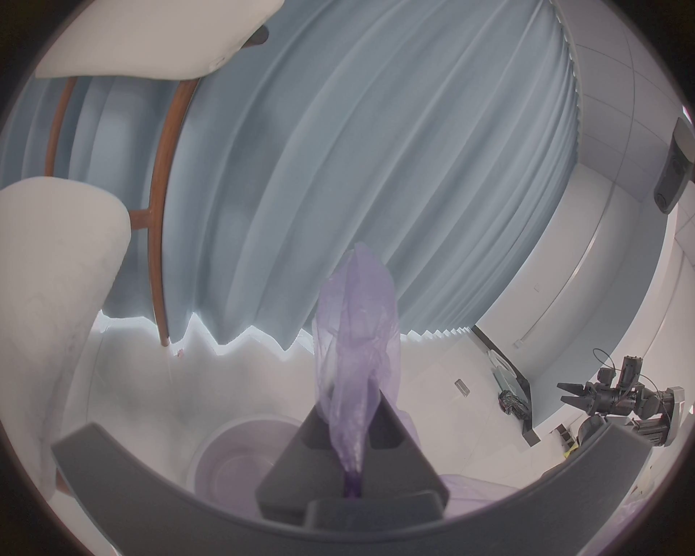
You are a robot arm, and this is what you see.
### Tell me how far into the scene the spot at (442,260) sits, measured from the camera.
0.793 m

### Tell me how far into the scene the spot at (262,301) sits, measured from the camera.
0.567 m

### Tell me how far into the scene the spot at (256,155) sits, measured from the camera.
0.299 m

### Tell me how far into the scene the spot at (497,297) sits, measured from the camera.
1.896 m

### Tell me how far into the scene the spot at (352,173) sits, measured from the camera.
0.391 m

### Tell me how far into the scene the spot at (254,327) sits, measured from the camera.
0.615 m

